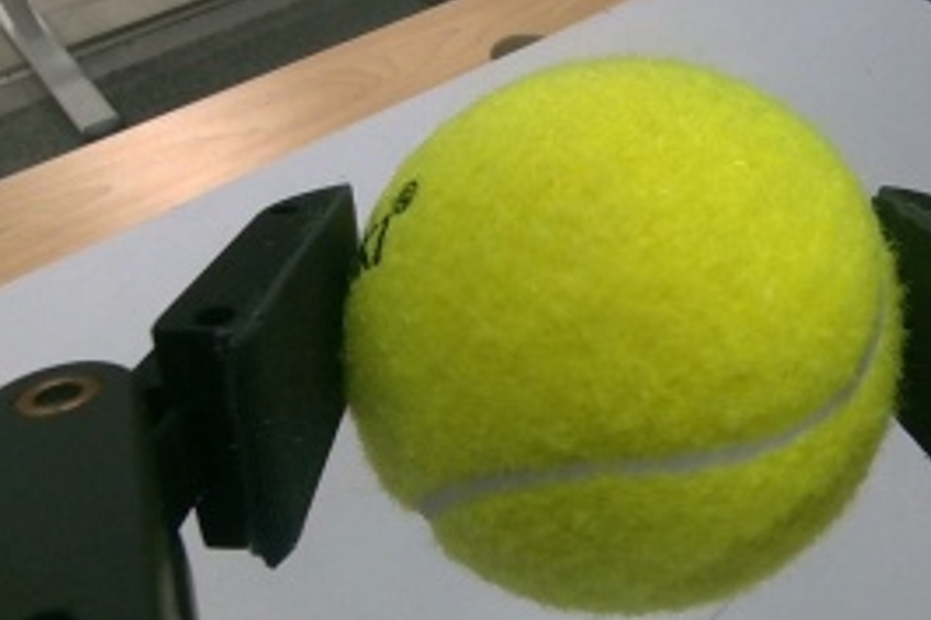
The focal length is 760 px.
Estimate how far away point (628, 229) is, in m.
0.080
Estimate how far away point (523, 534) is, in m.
0.086
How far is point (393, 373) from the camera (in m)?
0.091
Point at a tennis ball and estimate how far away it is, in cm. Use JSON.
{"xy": [621, 299], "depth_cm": 7.8}
